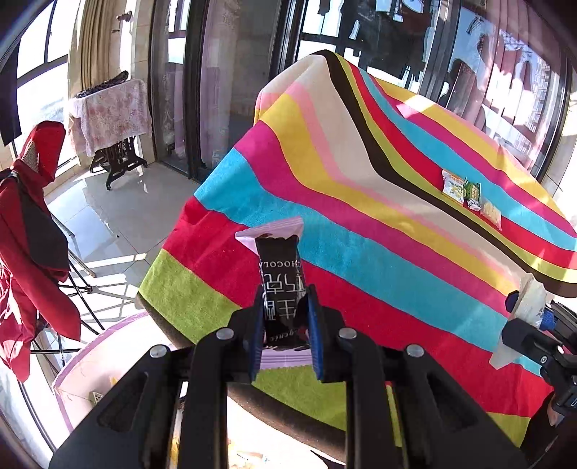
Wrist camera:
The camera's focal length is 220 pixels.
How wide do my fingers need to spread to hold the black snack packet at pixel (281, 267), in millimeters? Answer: 21 mm
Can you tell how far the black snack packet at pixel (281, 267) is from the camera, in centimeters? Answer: 11.2 cm
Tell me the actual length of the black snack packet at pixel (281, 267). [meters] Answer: 0.059 m
